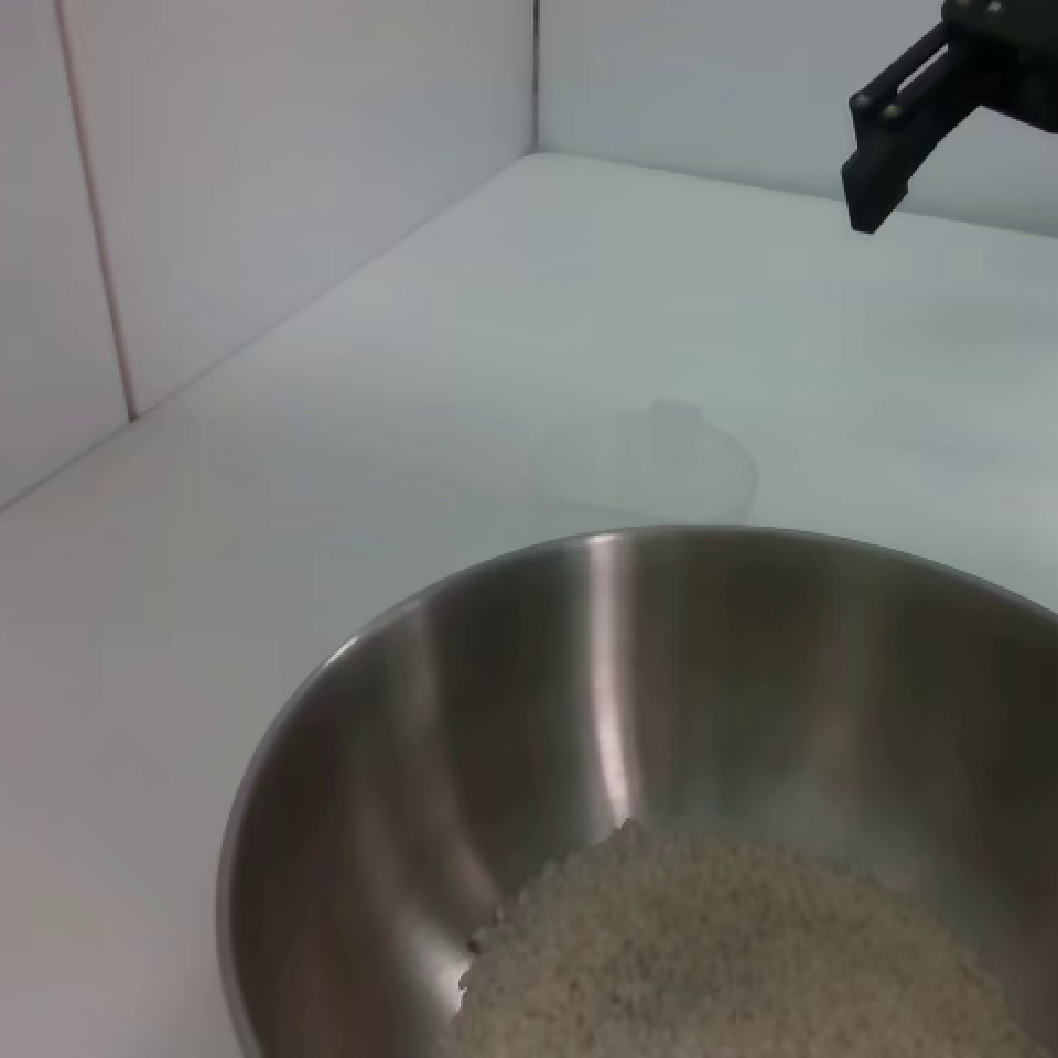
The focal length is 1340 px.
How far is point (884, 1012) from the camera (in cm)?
33.8
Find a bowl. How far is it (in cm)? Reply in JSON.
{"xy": [851, 704], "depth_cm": 36.8}
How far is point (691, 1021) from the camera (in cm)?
33.6
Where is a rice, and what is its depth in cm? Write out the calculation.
Location: (671, 946)
Opposite edges: (474, 942), (959, 942)
Size in pixels = 959 - 474 = 485 px
True size ~ 12.6 cm
Distance = focal length * true size / size in pixels = 1340 * 12.6 / 485 = 34.8 cm
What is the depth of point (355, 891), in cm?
31.9
